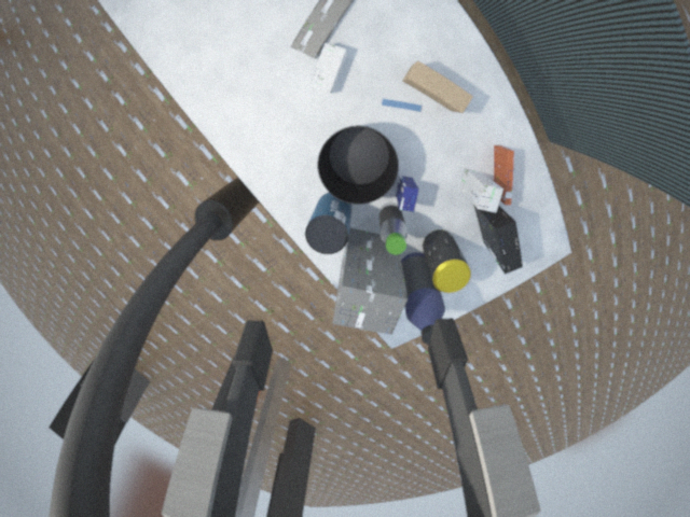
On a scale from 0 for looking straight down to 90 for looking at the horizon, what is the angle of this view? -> 31 deg
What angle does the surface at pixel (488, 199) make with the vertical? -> 90 deg
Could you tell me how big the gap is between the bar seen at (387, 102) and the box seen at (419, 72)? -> 2 cm
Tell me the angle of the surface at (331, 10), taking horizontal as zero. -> 0 deg
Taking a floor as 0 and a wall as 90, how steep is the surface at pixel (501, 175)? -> 89 deg
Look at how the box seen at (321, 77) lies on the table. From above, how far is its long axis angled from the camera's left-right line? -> 70 deg
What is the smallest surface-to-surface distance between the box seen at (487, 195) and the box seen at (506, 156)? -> 3 cm
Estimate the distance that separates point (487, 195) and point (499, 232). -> 6 cm
